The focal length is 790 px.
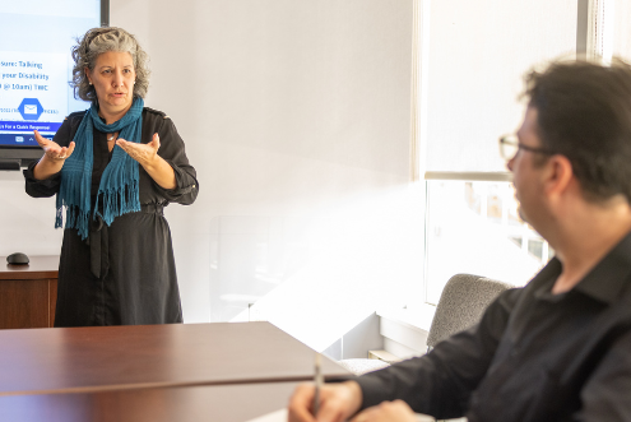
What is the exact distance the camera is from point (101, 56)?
285 cm

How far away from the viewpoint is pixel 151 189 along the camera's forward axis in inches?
111

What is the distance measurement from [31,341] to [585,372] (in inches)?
58.0

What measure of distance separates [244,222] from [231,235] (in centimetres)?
9

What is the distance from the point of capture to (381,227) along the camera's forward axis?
170 inches

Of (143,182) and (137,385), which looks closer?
(137,385)

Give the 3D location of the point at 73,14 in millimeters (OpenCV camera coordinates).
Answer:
(-1137, -921, 3798)

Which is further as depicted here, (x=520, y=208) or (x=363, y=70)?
(x=363, y=70)

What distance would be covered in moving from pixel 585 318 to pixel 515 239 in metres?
2.63

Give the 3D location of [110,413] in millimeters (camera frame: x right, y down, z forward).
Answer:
(-361, 357, 1392)

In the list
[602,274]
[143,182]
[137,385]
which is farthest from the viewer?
[143,182]

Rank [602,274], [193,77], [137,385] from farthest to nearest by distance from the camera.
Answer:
[193,77], [137,385], [602,274]

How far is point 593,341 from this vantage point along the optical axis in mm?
1013

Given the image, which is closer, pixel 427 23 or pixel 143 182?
pixel 143 182

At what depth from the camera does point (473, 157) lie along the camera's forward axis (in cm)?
370

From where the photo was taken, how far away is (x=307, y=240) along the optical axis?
4.25 metres

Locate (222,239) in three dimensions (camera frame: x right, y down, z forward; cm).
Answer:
(-48, 15, 411)

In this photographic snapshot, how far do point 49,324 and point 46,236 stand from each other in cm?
64

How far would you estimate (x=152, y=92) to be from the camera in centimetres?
398

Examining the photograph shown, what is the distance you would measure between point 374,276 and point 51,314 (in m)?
1.74

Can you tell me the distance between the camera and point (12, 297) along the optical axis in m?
3.27

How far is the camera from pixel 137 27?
393 cm

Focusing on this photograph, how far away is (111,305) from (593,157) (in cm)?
202
